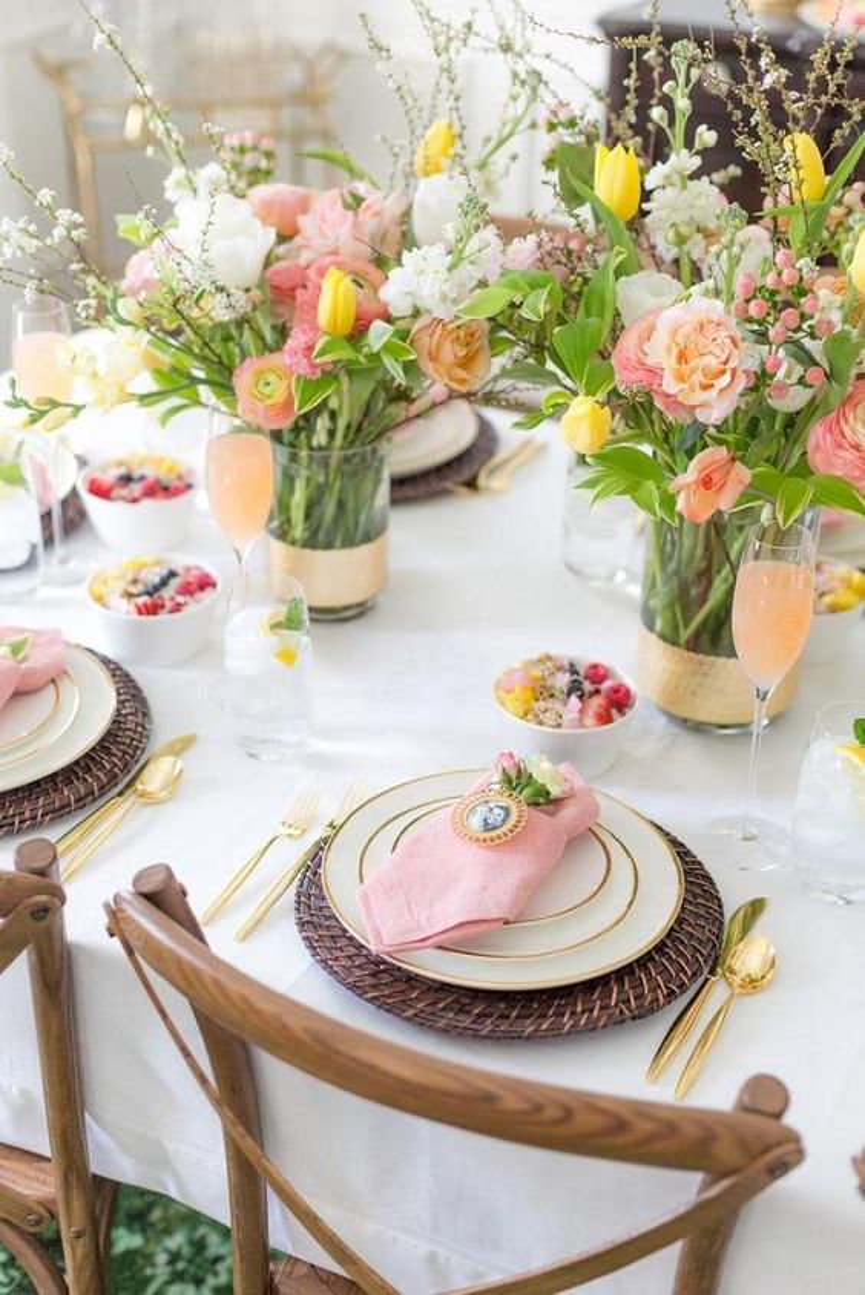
the pink linen napkin located at x=467, y=875 est. width: 0.1 m
viewer distance to the champagne flute located at x=767, y=664: 1.7 m
camera depth of the woven wicker charger located at x=522, y=1004: 1.6 m
closer one (the glass vase located at x=698, y=624, the white dinner plate located at x=559, y=914): the white dinner plate
distance camera to the pink linen napkin located at x=467, y=875: 1.6 m
object length the champagne flute located at x=767, y=664: 0.3 m
